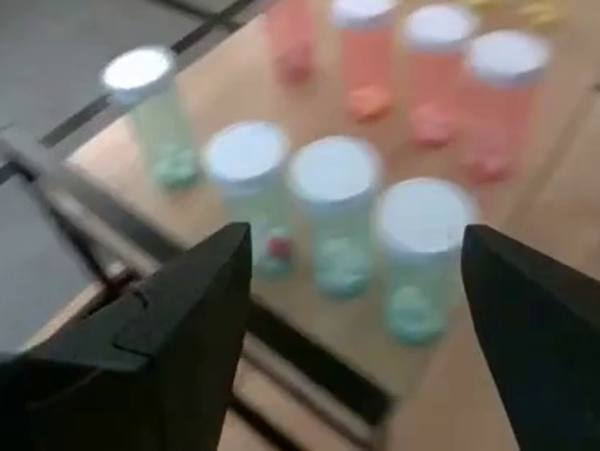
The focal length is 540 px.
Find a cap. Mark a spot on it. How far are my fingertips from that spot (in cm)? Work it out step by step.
Where the fingertips would meet: at (368, 251), depth: about 11.0 cm
Cap: at (246, 150), depth: about 17.4 cm
Ahead = object depth - fingertip depth = 17.4 - 11.0 = 6.4 cm
Right of the fingertips: about -3.3 cm
Down from the fingertips: about -2.1 cm
Distance = sqrt(ahead^2 + right^2 + down^2) = sqrt(6.4^2 + (-3.3)^2 + (-2.1)^2) = 7.5 cm
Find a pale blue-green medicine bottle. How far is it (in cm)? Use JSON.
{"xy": [335, 168], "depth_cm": 16.5}
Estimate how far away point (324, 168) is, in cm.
16.5
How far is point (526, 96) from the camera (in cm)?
20.2
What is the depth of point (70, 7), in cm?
234.7
